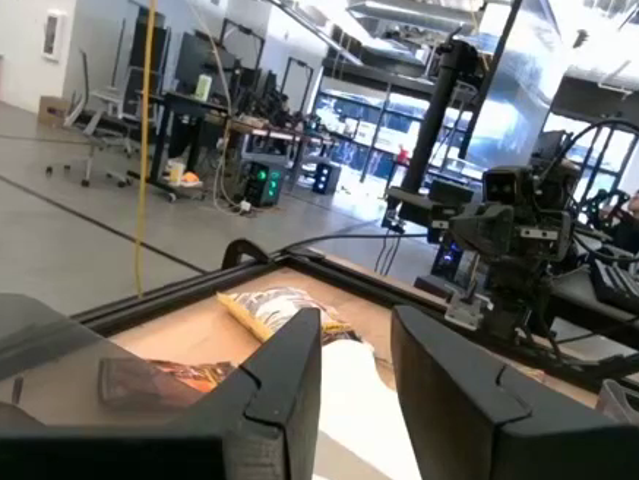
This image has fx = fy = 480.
Relative to the camera, is point (70, 280) farther off than point (388, 37)?
no
Relative to the camera, is point (190, 220) farther off than point (38, 10)?
no
Relative to the camera, is point (221, 136) farther off than point (385, 435)?
yes
Report the depth value at point (338, 119).
5.57 meters
Find the real distance, not the image one, between point (338, 119) and point (221, 136).
1.41 meters
